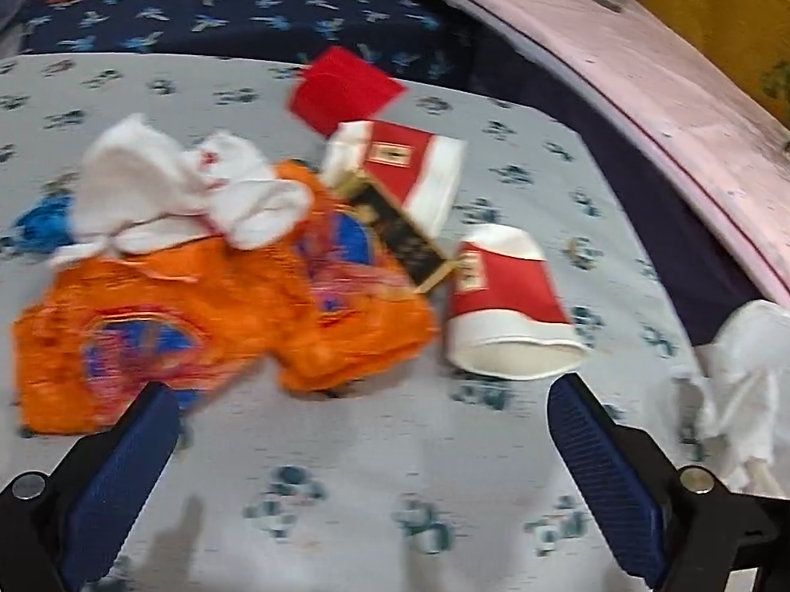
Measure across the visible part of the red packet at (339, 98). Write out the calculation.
Physical span ≈ 7.1 cm
Edge pixels: (315, 130), (368, 63)
Apparent span = √((368 − 315)² + (130 − 63)²) = 85 px
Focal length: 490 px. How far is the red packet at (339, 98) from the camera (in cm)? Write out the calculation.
Distance from the camera = focal length × physical span ÷ apparent span = 490 × 7.1 ÷ 85 = 40.9 cm
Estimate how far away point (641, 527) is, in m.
0.062
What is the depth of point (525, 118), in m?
0.497
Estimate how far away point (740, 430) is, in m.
0.212
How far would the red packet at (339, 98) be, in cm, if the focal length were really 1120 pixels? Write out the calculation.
Distance from the camera = focal length × physical span ÷ apparent span = 1120 × 7.1 ÷ 85 = 93.6 cm
